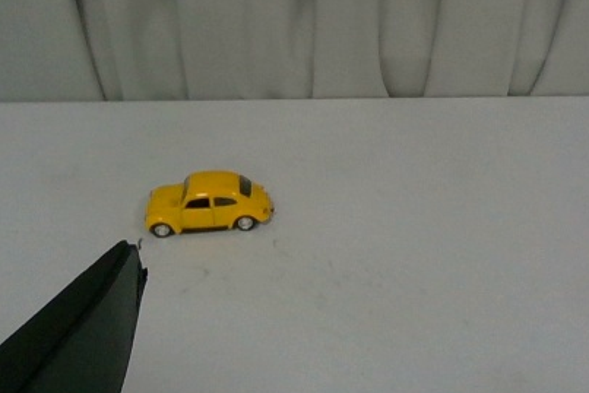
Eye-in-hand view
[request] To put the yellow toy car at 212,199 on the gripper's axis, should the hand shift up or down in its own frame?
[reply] down
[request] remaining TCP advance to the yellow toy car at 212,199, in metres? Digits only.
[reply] 0.280
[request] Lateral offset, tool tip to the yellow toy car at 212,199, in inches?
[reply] left by 3.1
